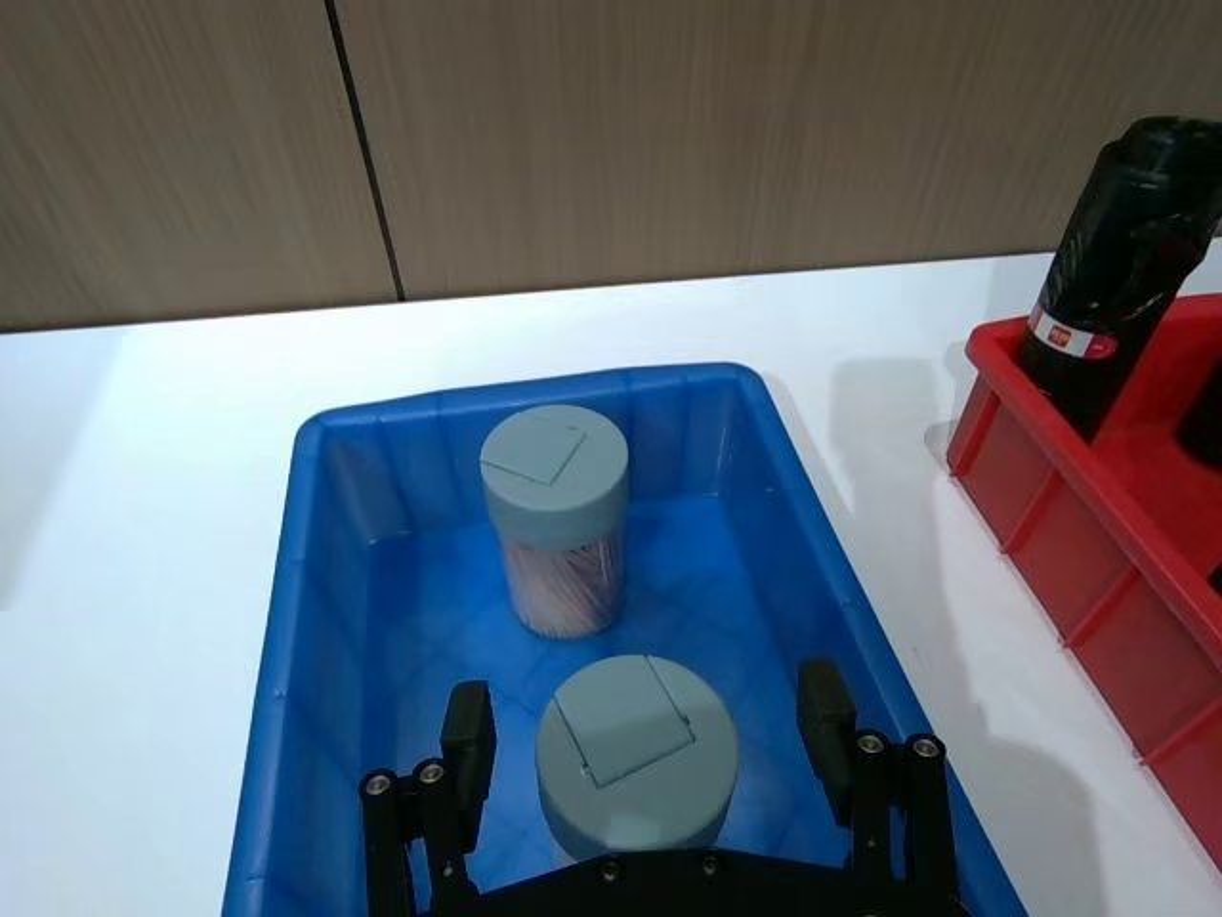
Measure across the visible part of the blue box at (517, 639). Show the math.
Actual size ≈ 17.6 cm
Edge pixels: (262, 666), (867, 603)
Size in the image = sqrt((867 - 262)^2 + (666 - 603)^2) = 608 px
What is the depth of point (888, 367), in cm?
42.4
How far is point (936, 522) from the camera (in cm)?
34.6
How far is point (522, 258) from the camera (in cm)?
46.0
